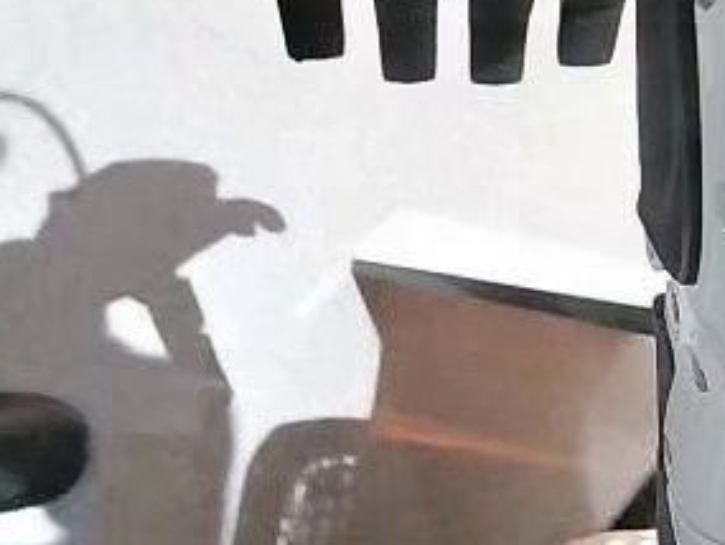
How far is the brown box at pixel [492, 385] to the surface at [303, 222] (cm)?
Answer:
roughly 18.6 cm
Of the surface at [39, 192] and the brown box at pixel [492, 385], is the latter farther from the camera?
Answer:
yep
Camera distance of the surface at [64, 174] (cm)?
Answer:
roughly 53.6 cm
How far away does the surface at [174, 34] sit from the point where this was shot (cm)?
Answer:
roughly 56.8 cm
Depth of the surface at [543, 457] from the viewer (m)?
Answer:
roughly 0.640 m
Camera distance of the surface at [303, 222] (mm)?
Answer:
roughly 591 mm
